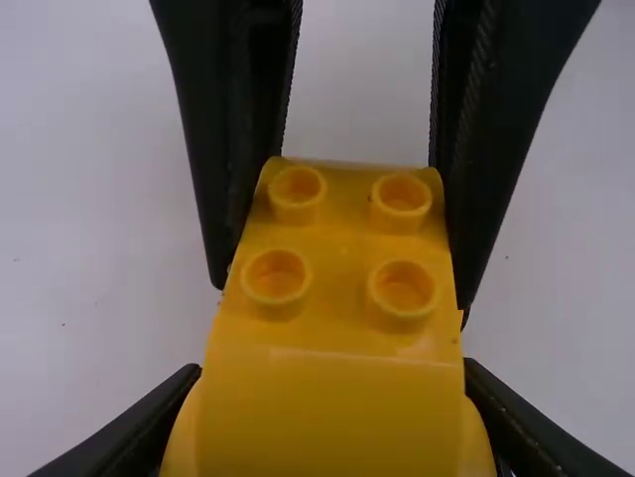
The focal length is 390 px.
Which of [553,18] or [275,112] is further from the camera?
[275,112]

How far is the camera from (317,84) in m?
0.192

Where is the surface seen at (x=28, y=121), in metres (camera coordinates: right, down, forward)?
(-0.136, -0.055, 0.175)

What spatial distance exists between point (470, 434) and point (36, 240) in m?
0.145

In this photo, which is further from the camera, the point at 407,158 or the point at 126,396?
the point at 407,158

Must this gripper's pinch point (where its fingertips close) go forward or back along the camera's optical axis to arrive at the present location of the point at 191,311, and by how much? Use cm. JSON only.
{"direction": "forward", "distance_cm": 2.1}

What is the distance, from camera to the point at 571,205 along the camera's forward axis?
0.142 meters

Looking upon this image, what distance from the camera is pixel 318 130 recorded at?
0.555 ft

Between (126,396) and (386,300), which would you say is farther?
(126,396)

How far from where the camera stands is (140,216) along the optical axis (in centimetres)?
13.9

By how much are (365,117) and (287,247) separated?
0.129 metres

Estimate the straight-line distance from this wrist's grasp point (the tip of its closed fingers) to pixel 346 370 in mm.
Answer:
44

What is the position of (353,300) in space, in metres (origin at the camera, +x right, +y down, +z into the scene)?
(0.004, 0.009, 0.061)

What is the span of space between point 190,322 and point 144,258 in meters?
0.031

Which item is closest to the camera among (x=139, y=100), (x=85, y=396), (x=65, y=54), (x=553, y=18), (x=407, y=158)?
(x=553, y=18)

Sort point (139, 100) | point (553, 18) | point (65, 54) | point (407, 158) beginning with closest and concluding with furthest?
point (553, 18) → point (407, 158) → point (139, 100) → point (65, 54)

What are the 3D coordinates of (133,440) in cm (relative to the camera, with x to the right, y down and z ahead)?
(-3.0, 3.1, 6.0)

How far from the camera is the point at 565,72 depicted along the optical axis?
0.200 metres

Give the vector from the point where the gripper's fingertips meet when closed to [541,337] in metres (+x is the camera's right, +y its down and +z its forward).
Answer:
(0.061, -0.007, 0.016)

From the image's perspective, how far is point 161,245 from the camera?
0.131m

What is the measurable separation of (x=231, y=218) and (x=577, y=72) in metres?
0.217

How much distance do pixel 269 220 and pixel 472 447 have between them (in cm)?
5.2

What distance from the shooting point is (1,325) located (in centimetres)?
11.3

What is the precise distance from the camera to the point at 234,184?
0.204 ft

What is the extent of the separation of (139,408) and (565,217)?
0.144 meters

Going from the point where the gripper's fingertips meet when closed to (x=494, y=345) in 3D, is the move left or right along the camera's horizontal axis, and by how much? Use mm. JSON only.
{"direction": "right", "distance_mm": 47}

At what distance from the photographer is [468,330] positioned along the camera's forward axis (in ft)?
0.367
